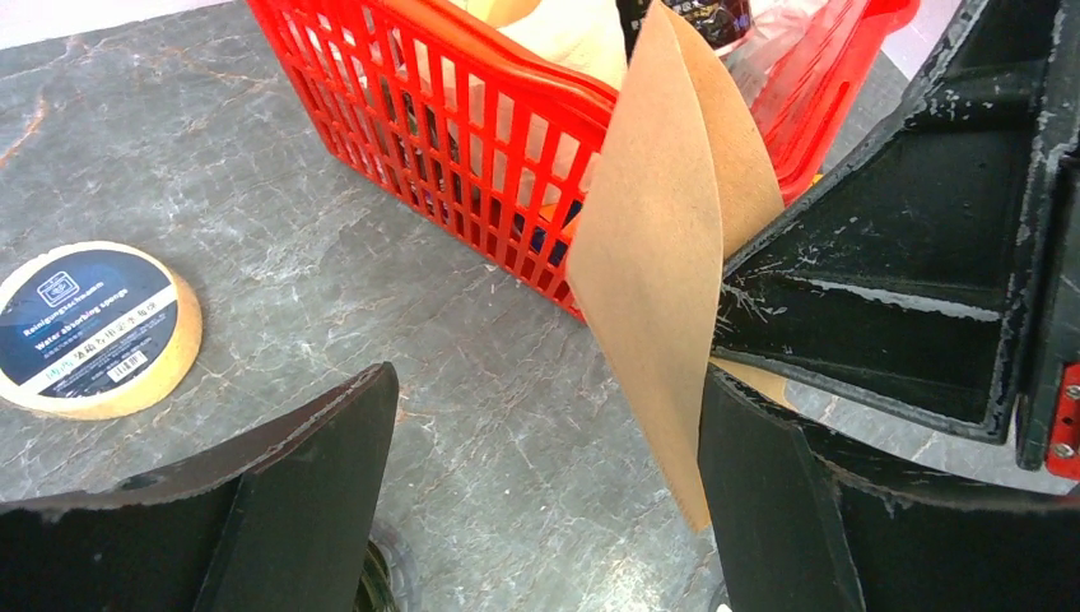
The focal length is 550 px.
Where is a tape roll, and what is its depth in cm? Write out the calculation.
Position in the image: (99, 309)
Edge pixels: (101, 242), (101, 418)
Size in the image = 418 - 242 = 176 px
Physical size ~ 10.9 cm
Distance = focal length * physical size / size in the image = 550 * 10.9 / 176 = 34.1 cm
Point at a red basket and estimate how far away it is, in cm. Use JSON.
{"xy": [455, 117], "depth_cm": 27.1}
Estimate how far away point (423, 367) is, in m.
0.388
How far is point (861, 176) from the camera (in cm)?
11.6
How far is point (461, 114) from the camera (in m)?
0.265
